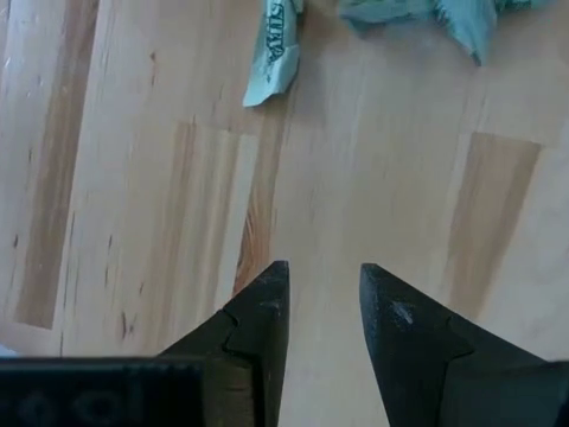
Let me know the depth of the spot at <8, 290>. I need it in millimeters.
The spot at <8, 290> sits about 196 millimeters away.

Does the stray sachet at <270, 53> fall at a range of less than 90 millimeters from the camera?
no

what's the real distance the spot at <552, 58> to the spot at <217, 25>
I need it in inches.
6 inches

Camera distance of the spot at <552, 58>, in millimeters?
164 millimeters.

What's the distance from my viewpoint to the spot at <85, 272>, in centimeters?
The depth is 19 centimeters.

